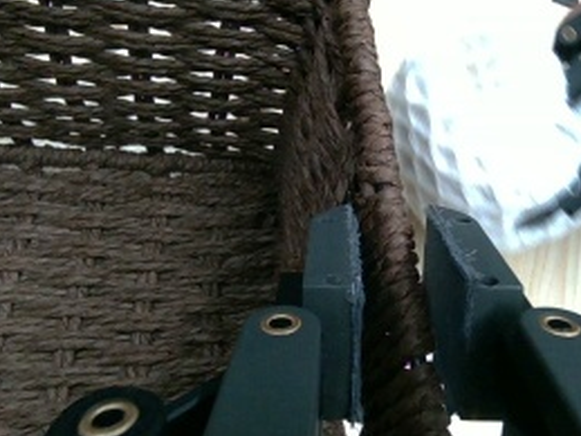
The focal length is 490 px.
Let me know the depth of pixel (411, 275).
0.090 m

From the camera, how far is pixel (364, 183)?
0.103 m

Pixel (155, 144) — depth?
0.233 m

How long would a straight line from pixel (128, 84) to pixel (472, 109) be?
0.135 m

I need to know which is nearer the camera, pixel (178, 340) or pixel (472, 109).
pixel (472, 109)

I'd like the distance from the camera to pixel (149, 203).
0.226 m

